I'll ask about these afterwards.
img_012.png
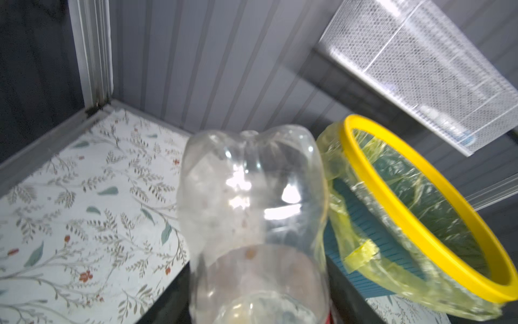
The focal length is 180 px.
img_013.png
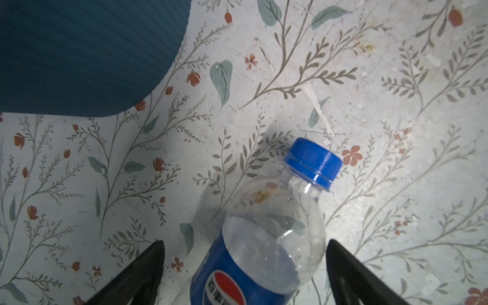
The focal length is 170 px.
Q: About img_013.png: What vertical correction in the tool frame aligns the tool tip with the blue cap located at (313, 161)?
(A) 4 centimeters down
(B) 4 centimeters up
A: B
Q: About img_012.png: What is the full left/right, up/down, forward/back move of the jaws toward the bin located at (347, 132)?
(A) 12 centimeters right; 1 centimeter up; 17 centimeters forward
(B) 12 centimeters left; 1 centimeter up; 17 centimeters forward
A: A
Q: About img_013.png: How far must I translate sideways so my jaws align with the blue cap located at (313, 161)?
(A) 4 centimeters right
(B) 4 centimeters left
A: A
